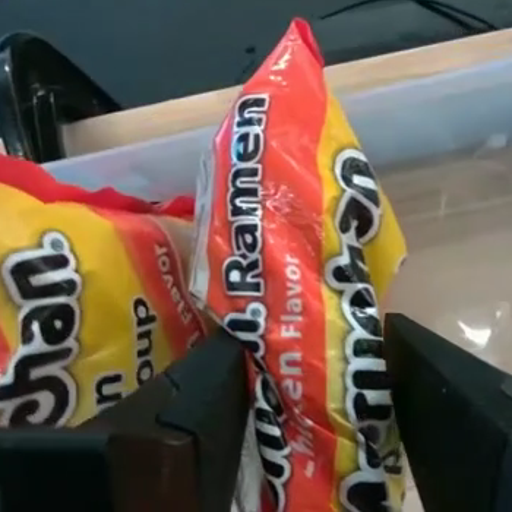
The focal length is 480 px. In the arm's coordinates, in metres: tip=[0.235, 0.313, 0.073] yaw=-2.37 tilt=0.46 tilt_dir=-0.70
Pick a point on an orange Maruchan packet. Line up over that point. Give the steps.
Orange Maruchan packet: at (300, 264)
Going straight down, the gripper lands at: (324, 335)
Gap right in the picture ≈ -0.005 m
Gap up in the picture ≈ 0.015 m
Picture right, in the arm's axes = (cos(yaw), sin(yaw)) = (cos(-2.37), sin(-2.37)) = (-0.717, -0.697)
Picture up, in the arm's axes = (-sin(yaw), cos(yaw)) = (0.697, -0.717)
Move = gap right × picture right + gap up × picture up = -0.005 × (-0.717, -0.697) + 0.015 × (0.697, -0.717) = (0.014, -0.007) m
New position = tip + move = (0.235, 0.313) + (0.014, -0.007) = (0.249, 0.306) m
Length of the move = √(0.014² + (-0.007)²) = 0.016 m
Lined up before the move (within 0.02 m)? 0.016 < 0.02, so yes
